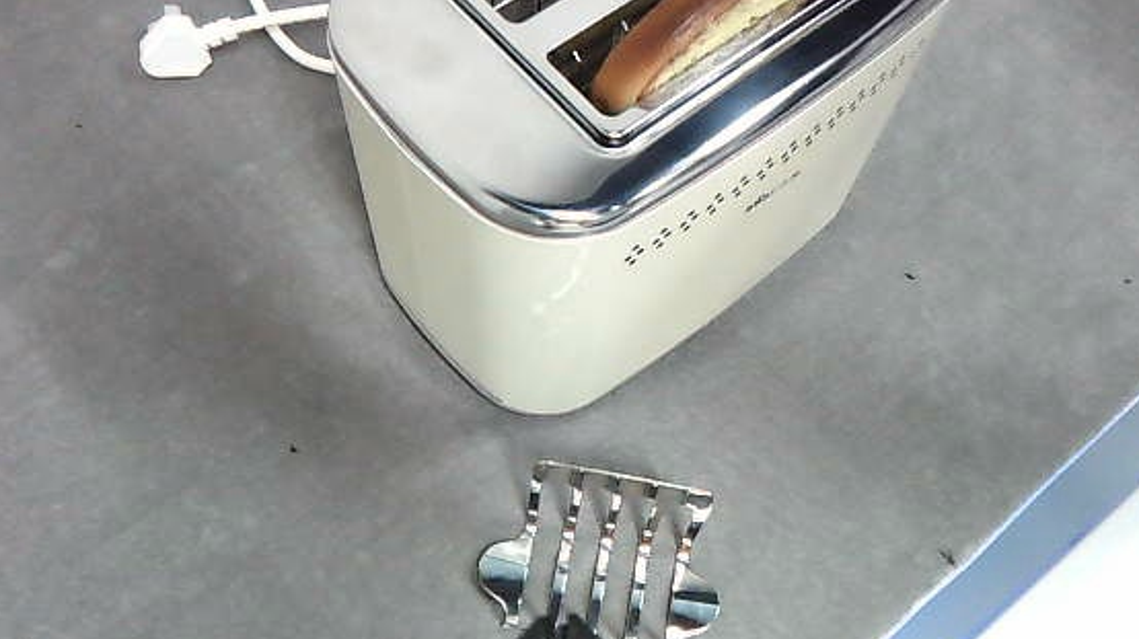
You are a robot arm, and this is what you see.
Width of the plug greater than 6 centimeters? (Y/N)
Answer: N.
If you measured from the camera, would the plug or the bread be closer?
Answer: The bread.
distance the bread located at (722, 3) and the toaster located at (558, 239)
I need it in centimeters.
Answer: 10.6 centimeters.
